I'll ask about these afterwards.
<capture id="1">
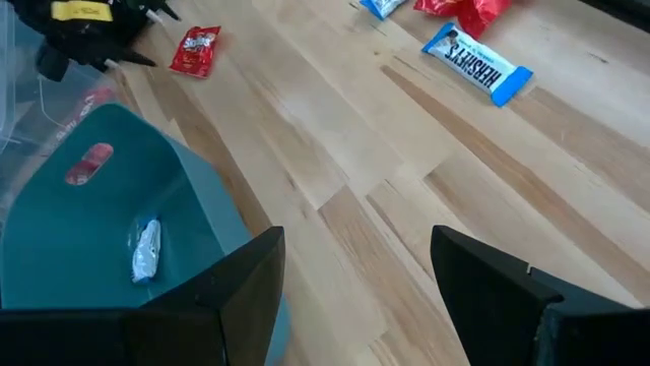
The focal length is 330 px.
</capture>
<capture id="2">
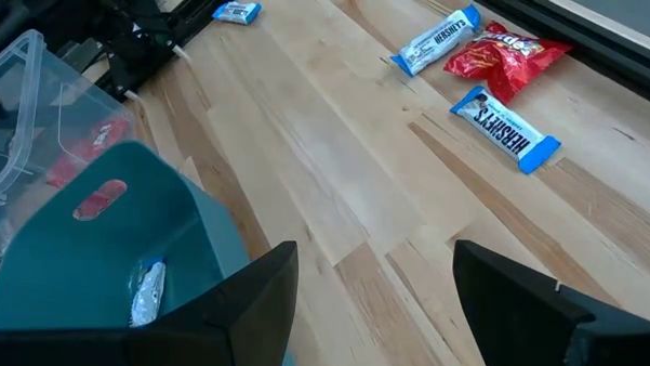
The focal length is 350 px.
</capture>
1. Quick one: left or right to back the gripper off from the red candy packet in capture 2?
left
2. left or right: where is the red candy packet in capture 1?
left
